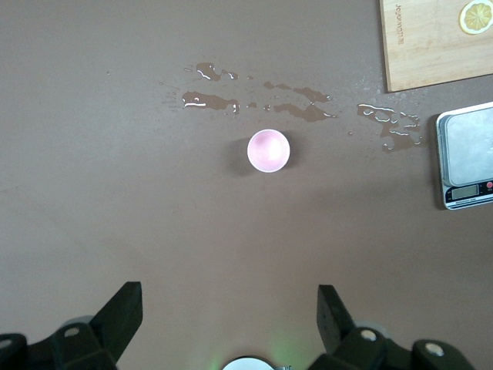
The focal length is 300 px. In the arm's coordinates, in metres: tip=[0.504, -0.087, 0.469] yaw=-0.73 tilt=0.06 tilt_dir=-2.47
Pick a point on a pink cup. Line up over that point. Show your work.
Pink cup: pixel (269, 150)
Spot straight below the gripper: (246, 183)
Error right in the image ≈ 0.046 m
Error up in the image ≈ 0.070 m
Image right, in the arm's axes = (cos(yaw), sin(yaw)) = (cos(-0.73), sin(-0.73)) = (0.745, -0.667)
Image up, in the arm's axes = (-sin(yaw), cos(yaw)) = (0.667, 0.745)
Move = error right × image right + error up × image up = 0.046 × (0.745, -0.667) + 0.070 × (0.667, 0.745) = (0.081, 0.021) m
New position = tip + move = (0.504, -0.087) + (0.081, 0.021) = (0.585, -0.066) m
Length of the move = √(0.081² + 0.021²) = 0.084 m
Lined up before the move (within 0.02 m)? 0.084 ≥ 0.02, so no
